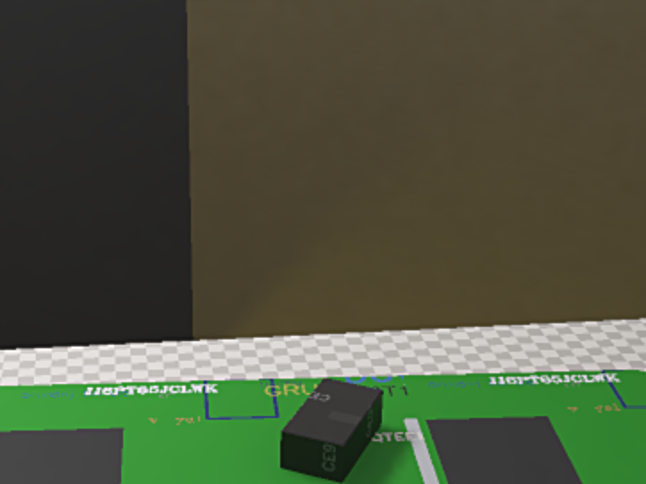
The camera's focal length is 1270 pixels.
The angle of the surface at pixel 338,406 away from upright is 90 degrees.
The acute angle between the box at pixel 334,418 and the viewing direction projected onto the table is 20 degrees.
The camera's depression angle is 23 degrees.
